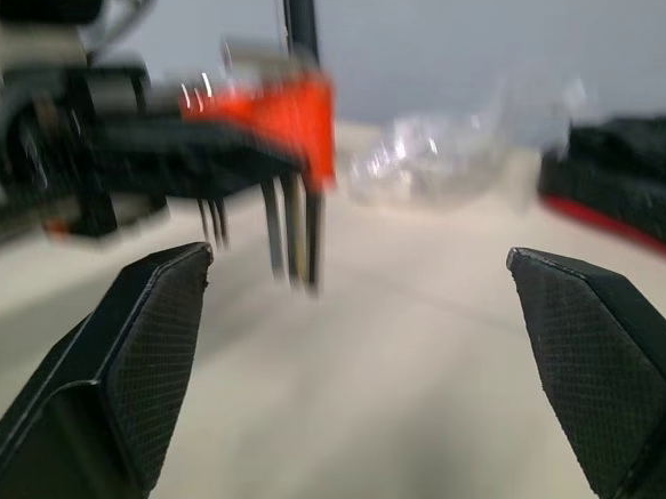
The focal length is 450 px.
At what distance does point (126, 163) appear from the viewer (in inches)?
4.93

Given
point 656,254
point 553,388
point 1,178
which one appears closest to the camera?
point 553,388

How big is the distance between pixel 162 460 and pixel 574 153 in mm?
446

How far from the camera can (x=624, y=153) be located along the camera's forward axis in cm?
39.4

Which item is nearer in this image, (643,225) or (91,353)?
(91,353)

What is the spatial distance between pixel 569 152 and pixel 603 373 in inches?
16.14

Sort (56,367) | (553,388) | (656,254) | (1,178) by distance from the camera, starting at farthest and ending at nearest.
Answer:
(656,254)
(1,178)
(553,388)
(56,367)

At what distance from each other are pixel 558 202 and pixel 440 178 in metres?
0.114

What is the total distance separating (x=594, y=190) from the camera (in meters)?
0.406

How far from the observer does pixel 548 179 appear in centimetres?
44.0

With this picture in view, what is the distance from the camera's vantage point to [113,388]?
0.193ft

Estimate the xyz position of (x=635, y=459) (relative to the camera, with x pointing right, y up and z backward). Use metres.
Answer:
(0.043, -0.030, -0.064)

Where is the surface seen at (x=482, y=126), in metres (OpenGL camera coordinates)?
(0.155, 0.128, -0.469)

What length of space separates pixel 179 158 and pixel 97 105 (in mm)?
34

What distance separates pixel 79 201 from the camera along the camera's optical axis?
0.133 m

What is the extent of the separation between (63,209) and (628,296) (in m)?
0.143

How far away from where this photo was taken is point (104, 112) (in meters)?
0.128

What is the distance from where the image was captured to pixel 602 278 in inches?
3.00

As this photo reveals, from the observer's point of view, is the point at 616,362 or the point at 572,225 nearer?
the point at 616,362

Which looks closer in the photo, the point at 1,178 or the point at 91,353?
the point at 91,353

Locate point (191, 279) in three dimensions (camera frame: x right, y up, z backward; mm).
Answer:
(-28, -6, -87)

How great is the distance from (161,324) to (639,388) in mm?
71

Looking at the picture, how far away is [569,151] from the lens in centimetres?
42.3
